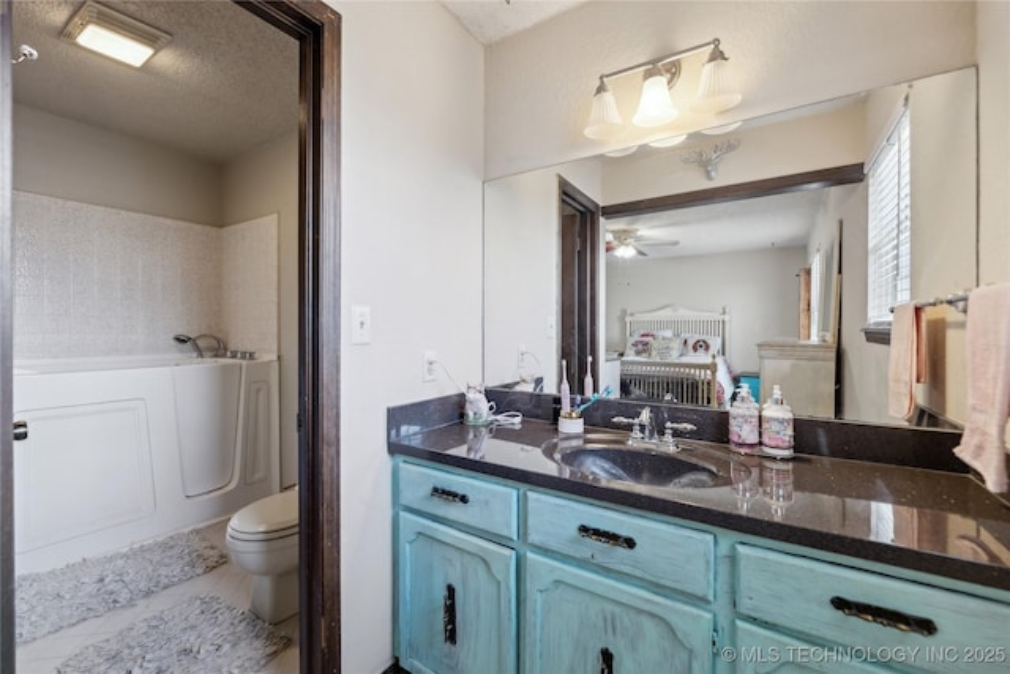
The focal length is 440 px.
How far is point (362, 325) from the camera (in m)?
1.34
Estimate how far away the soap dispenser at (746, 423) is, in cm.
126.1
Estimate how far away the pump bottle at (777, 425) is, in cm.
120.3
